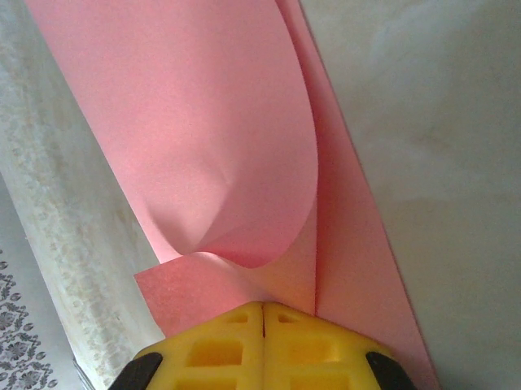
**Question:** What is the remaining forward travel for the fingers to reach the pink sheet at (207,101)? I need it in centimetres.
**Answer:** Roughly 1.4cm.

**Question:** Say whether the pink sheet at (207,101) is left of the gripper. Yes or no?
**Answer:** Yes

